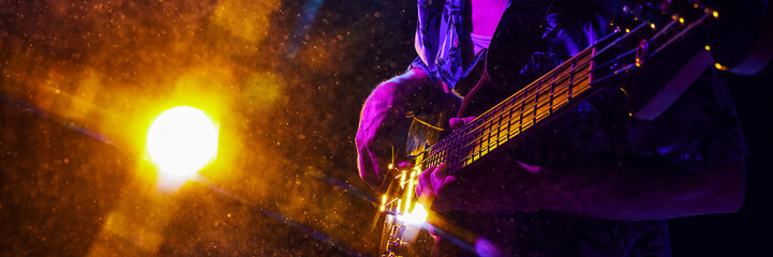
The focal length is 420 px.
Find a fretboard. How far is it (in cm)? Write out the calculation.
Pixel: (516, 114)
Edges: (426, 165), (591, 66)
Size in pixels = sqrt((591 - 426)^2 + (165 - 66)^2) = 192 px
True size ≈ 36.0 cm
Depth = focal length * true size / size in pixels = 420 * 36.0 / 192 = 78.8 cm
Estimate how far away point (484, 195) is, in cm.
82.3
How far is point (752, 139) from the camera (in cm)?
59.7
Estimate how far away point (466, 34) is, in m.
1.155
